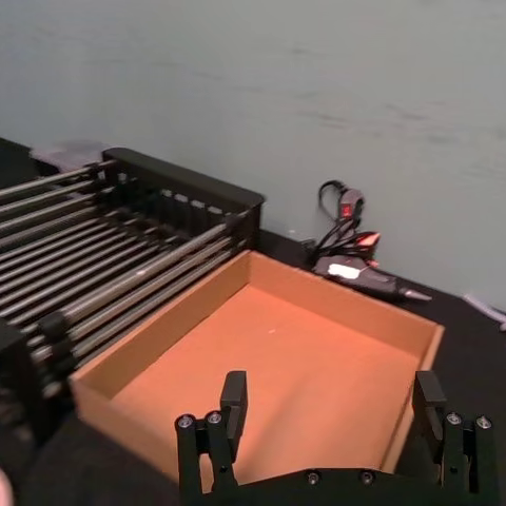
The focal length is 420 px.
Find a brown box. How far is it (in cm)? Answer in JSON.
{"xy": [329, 355], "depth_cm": 36.0}
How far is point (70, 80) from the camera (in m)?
0.597
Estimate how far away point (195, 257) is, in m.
0.353
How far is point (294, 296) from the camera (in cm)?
41.1
